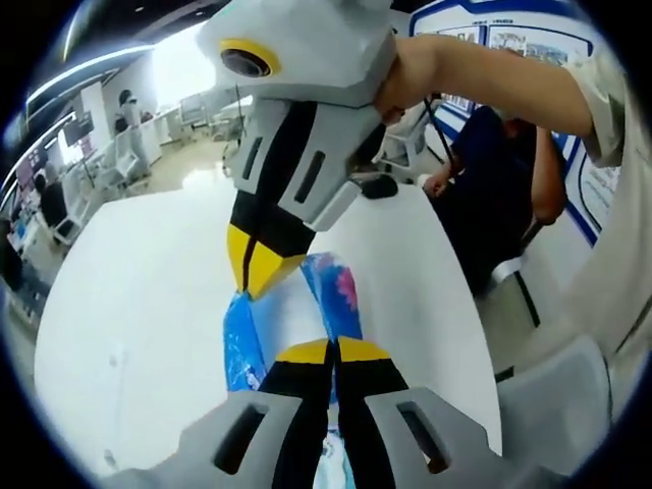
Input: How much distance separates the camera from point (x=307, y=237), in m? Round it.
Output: approx. 0.11m
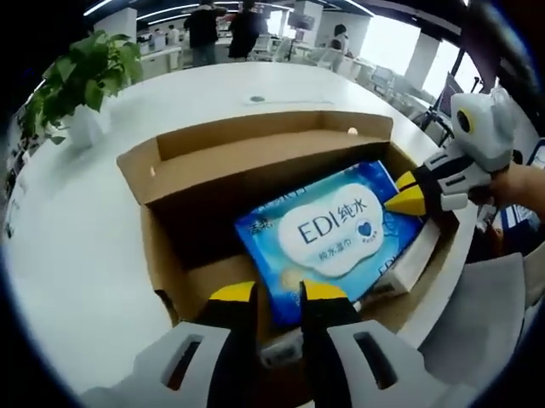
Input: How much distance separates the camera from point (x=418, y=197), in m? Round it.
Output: approx. 0.14m
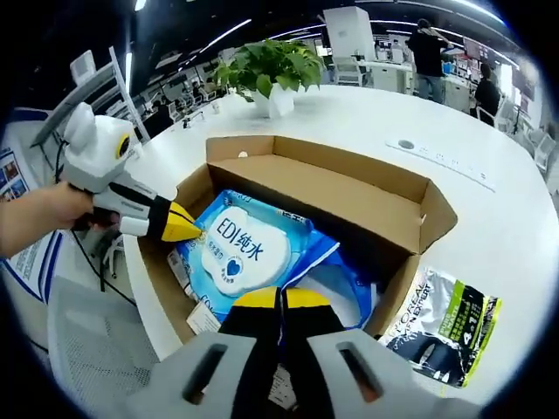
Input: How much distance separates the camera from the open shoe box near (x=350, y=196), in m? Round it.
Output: approx. 0.19m
